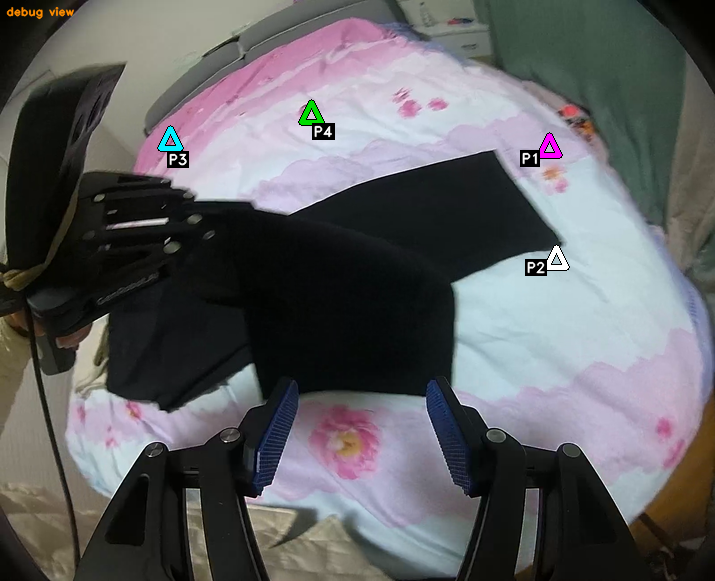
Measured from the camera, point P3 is 93 cm away.
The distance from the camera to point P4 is 48 cm.
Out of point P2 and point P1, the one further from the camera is point P1.
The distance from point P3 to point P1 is 153 cm.
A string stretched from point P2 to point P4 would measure 54 cm.
